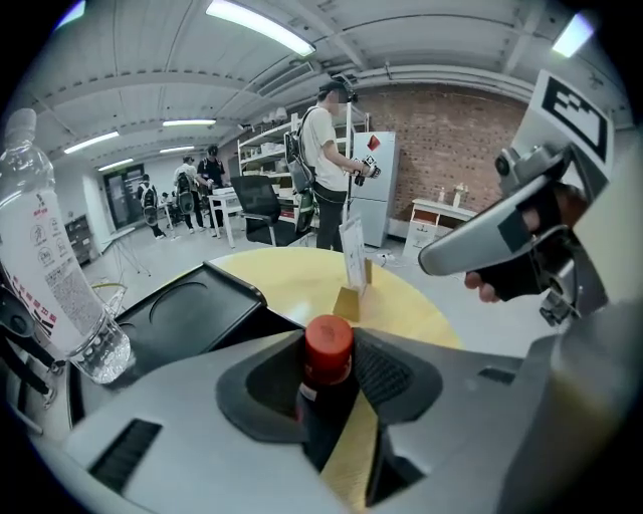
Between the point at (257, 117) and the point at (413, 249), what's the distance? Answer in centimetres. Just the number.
1007.4
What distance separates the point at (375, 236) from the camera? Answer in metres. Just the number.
4.469
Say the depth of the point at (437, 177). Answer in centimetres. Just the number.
359.0
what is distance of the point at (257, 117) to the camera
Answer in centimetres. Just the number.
643.0
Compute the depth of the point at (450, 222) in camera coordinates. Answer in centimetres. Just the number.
372.9
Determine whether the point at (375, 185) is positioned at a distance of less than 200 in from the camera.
Yes.
